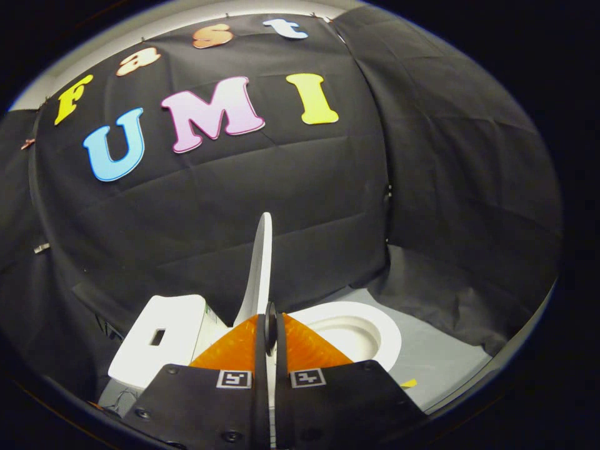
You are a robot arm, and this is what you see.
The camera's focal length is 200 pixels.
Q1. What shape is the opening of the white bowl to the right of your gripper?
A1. The bowl's opening is a rounded oval.

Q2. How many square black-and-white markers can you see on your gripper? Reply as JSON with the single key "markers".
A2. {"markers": 2}

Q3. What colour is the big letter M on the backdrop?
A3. Pinkish purple

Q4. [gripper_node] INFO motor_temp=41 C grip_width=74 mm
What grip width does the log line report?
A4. The log line reports a grip width of 74 mm.

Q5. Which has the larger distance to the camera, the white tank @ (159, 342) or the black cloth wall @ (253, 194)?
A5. the black cloth wall

